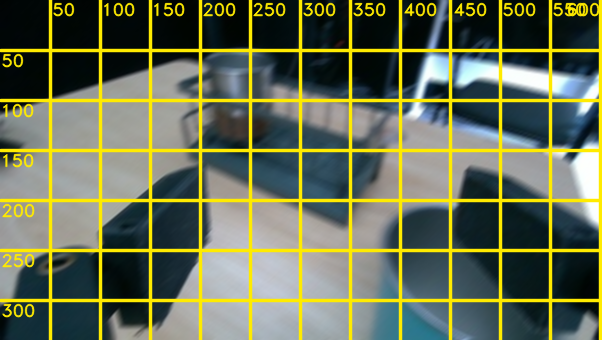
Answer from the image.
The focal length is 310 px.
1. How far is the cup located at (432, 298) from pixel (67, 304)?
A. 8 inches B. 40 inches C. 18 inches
A. 8 inches
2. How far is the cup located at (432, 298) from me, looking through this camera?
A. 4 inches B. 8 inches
B. 8 inches
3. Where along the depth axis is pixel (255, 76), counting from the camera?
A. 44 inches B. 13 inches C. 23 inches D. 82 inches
B. 13 inches
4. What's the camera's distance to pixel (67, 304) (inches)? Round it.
2 inches
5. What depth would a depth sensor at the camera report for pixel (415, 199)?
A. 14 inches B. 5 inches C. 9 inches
A. 14 inches
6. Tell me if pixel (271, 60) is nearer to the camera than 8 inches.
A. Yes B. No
B. No
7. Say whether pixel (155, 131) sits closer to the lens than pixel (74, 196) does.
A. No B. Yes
A. No
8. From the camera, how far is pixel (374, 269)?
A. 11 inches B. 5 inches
A. 11 inches
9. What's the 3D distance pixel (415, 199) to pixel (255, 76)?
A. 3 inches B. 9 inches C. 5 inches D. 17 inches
B. 9 inches
